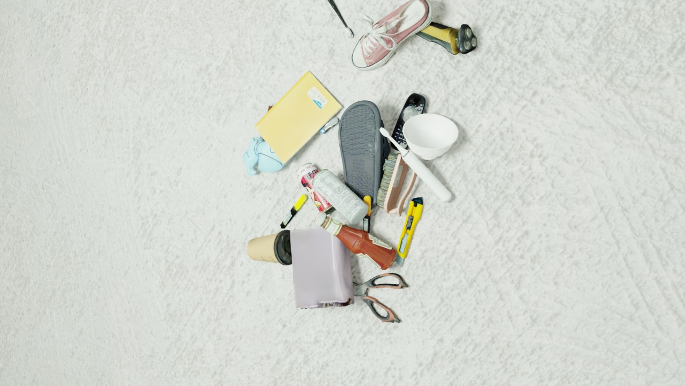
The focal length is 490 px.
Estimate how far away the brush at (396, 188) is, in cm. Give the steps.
Opposite edges: (400, 153), (386, 213)
Physical span across the line of sight ≈ 14.0 cm
Apparent span = √((400 − 386)² + (213 − 153)²) = 62 px
Depth = focal length × physical span ÷ apparent span = 490 × 14.0 ÷ 62 = 110.6 cm
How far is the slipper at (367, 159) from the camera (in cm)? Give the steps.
Opposite edges: (357, 101), (373, 206)
Physical span across the line of sight ≈ 24.9 cm
Apparent span = √((373 − 357)² + (206 − 101)²) = 106 px
Depth = focal length × physical span ÷ apparent span = 490 × 24.9 ÷ 106 = 115.1 cm
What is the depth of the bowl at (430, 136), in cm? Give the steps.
Opposite edges: (403, 134), (458, 134)
Physical span across the line of sight ≈ 12.2 cm
Apparent span = 458 − 403 = 55 px
Depth = focal length × physical span ÷ apparent span = 490 × 12.2 ÷ 55 = 108.7 cm
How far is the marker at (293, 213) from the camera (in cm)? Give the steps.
Opposite edges: (306, 194), (281, 228)
Physical span across the line of sight ≈ 11.3 cm
Apparent span = √((306 − 281)² + (228 − 194)²) = 42 px
Depth = focal length × physical span ÷ apparent span = 490 × 11.3 ÷ 42 = 131.8 cm
